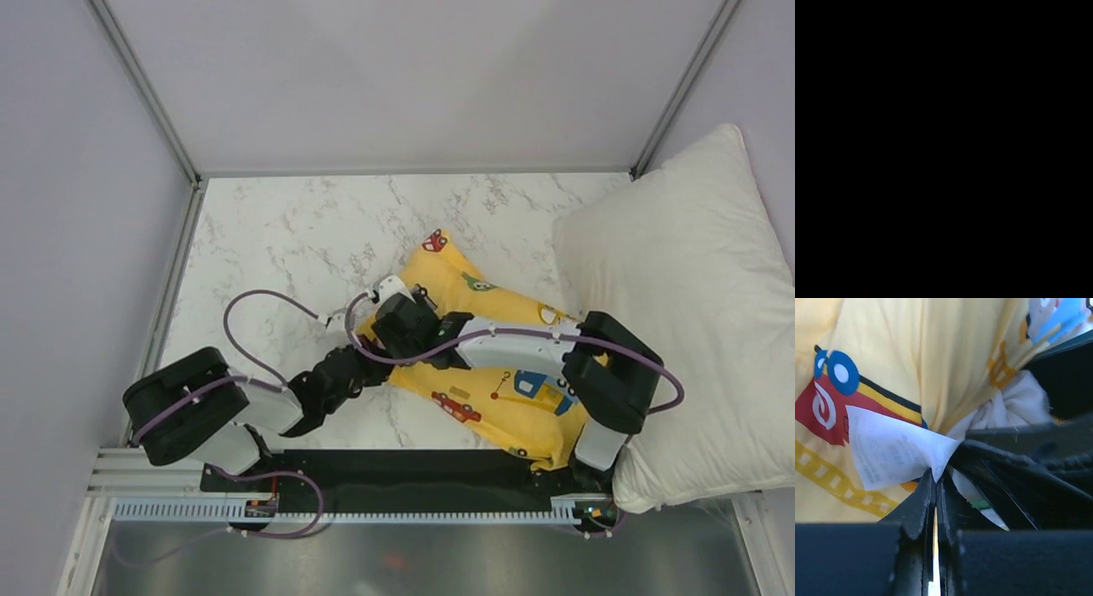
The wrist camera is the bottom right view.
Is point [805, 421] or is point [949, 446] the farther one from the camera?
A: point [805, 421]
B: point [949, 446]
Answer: A
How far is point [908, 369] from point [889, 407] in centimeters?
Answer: 2.0 cm
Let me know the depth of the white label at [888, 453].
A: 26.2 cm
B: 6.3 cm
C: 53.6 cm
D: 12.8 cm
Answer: D
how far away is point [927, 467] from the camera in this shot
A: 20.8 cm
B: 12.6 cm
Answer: B
